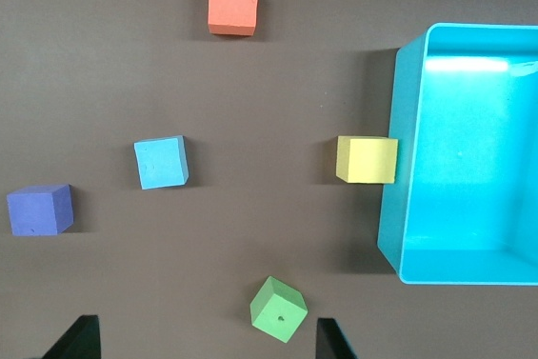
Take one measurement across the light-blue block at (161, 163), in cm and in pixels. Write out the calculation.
Physical size ≈ 6.5 cm
Endpoints: (158, 138), (165, 187)
Size in the image = √((165 - 158)² + (187 - 138)²) = 49 px
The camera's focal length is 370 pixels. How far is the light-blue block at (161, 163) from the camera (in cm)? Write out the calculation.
Depth = focal length × physical size / size in the image = 370 × 6.5 / 49 = 49.1 cm
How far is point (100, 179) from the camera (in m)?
0.548
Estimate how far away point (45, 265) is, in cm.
57.5
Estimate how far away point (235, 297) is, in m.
0.592
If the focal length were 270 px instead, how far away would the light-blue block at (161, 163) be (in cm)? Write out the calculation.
Depth = focal length × physical size / size in the image = 270 × 6.5 / 49 = 35.8 cm
